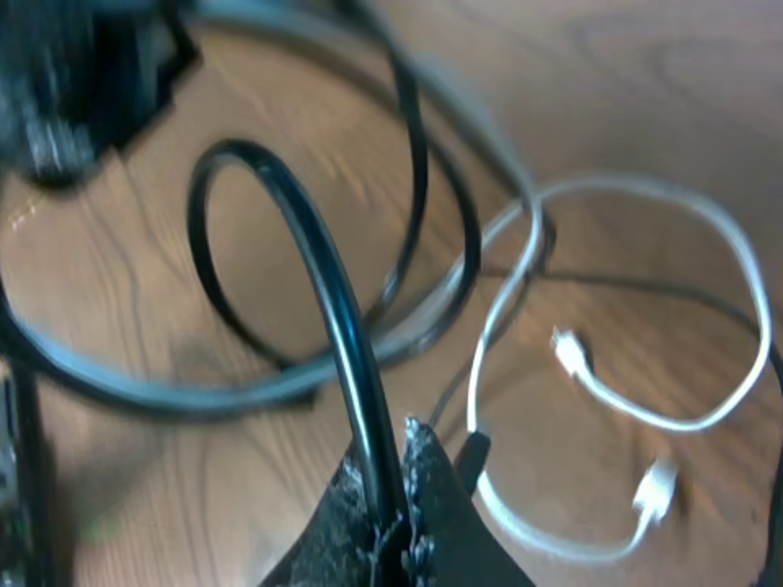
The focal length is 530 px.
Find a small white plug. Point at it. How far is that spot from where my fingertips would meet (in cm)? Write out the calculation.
Where the fingertips would meet: at (379, 485), depth ≈ 9.5 cm
Small white plug: at (654, 494), depth ≈ 26.9 cm
Forward = object depth - fingertip depth = 26.9 - 9.5 = 17.4 cm
Right of the fingertips ≈ 14.1 cm
Down from the fingertips ≈ 7.0 cm
Distance = √(forward² + right² + down²) = √(17.4² + 14.1² + 7.0²) = 23.5 cm
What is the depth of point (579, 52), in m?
0.459
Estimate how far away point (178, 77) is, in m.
0.171
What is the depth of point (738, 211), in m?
0.326
